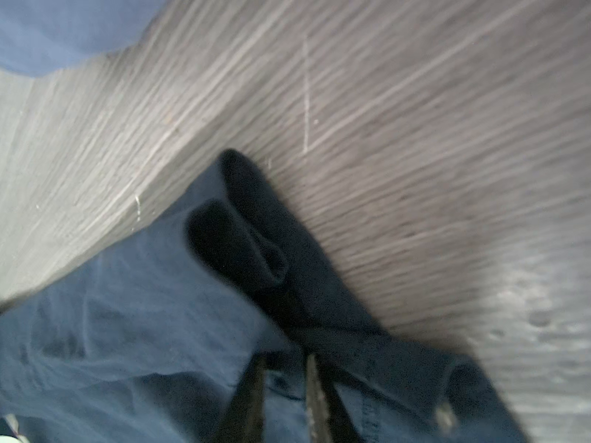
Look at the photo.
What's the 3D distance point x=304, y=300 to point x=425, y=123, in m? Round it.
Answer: I get 0.06 meters.
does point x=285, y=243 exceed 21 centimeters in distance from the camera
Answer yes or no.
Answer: no
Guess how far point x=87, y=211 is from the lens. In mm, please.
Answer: I'd say 136 millimeters.
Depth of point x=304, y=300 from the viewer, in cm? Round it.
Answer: Maybe 9 centimeters.
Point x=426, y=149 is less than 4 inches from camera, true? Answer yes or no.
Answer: yes
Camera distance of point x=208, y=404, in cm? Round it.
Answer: The camera is 12 centimeters from point x=208, y=404.
